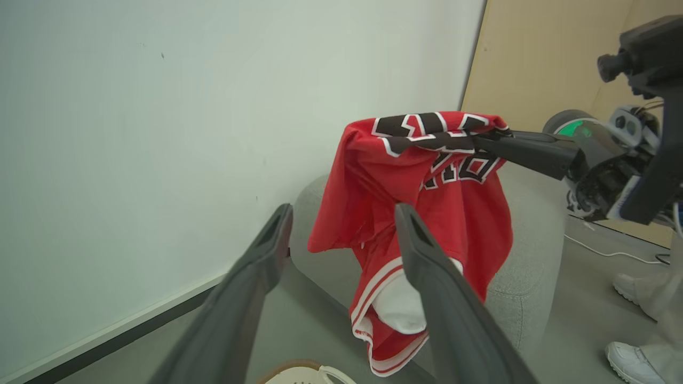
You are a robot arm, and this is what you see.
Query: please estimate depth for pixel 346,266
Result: About 54.6 cm.
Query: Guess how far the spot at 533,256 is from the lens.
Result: I'd estimate 46.0 cm.
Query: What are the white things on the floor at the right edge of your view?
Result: A pair of shoes
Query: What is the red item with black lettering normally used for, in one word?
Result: Wearing
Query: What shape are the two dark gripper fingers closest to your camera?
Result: They are long and narrow, tapering toward their tips.
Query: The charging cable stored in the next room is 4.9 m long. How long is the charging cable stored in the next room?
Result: The charging cable is 4.9 m long.
